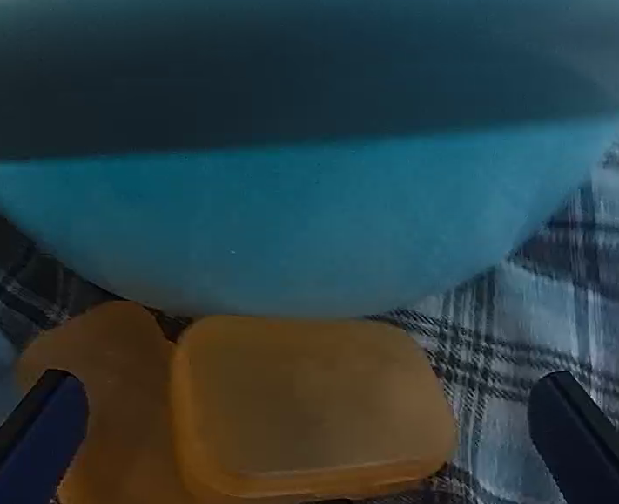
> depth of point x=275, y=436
107 mm
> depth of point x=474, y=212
94 mm
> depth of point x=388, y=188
79 mm
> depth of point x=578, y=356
133 mm
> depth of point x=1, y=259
167 mm
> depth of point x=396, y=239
94 mm
